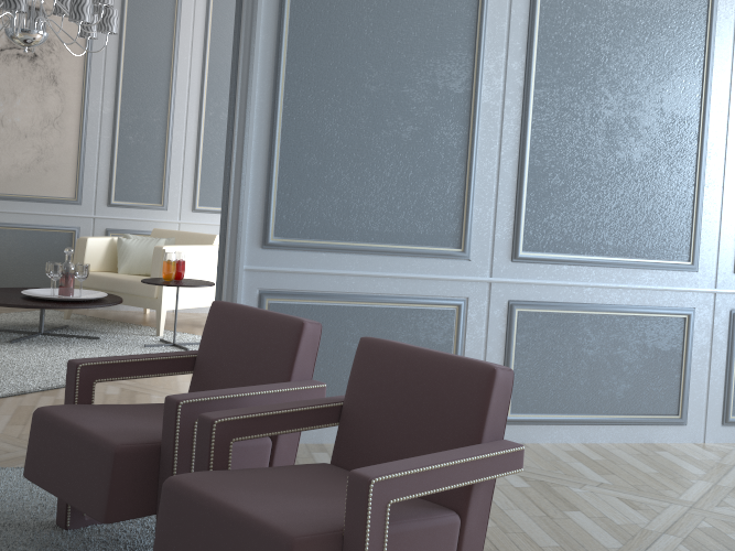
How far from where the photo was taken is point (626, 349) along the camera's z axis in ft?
13.4

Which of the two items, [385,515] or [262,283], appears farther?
[262,283]

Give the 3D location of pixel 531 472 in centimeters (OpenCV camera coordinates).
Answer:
(60, 72, 360)

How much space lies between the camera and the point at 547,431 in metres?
4.03

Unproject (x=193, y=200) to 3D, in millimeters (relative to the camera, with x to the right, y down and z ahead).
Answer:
(-1267, -556, 7228)

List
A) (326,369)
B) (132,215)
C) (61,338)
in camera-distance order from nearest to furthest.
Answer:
(326,369)
(61,338)
(132,215)

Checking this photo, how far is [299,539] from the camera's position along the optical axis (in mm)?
1794

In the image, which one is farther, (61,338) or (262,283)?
(61,338)

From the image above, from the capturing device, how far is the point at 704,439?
13.8 feet

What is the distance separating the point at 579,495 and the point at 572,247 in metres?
1.07

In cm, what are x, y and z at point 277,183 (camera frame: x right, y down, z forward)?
(-34, -35, 370)

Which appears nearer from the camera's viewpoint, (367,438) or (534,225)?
(367,438)

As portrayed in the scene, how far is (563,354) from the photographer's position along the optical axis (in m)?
4.02

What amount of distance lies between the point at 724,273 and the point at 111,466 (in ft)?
9.27

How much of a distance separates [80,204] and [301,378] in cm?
485

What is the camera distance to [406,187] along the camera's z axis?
12.5 ft

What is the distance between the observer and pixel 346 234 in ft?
12.4

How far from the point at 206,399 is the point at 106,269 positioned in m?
4.45

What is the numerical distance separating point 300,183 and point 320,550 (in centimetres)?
209

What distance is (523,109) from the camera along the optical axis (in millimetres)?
3873

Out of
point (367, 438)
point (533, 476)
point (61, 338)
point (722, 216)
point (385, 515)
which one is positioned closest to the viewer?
point (385, 515)

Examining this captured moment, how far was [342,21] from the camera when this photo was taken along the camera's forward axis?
12.1 ft

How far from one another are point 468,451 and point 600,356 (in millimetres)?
2168
